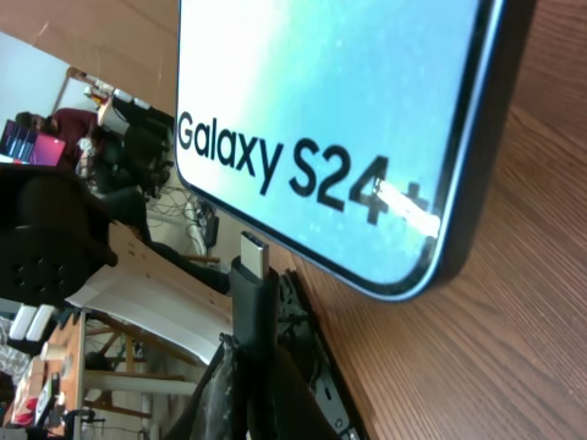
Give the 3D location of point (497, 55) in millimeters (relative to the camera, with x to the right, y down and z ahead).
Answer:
(23, -18, 45)

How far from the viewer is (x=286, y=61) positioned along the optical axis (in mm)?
67

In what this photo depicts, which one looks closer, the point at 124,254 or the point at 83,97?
the point at 124,254

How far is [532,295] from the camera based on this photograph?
1.257ft

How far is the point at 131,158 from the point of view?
3.286 m

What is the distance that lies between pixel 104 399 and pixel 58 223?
2.569 meters

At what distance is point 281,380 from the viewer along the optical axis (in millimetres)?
73

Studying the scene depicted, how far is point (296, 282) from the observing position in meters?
0.621

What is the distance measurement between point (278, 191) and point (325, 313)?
1.697 feet

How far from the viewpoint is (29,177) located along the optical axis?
0.909ft

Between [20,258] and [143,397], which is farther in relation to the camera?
[143,397]

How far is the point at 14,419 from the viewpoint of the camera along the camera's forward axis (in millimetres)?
1557

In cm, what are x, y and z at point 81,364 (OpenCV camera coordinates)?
(-75.3, 51.5, 135.0)

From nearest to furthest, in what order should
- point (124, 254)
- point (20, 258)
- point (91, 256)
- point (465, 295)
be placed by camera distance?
point (20, 258), point (91, 256), point (124, 254), point (465, 295)

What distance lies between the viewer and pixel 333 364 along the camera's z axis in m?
0.529

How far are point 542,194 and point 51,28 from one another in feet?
2.511

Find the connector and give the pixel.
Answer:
[252, 256]

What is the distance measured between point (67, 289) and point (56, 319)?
5.405 ft
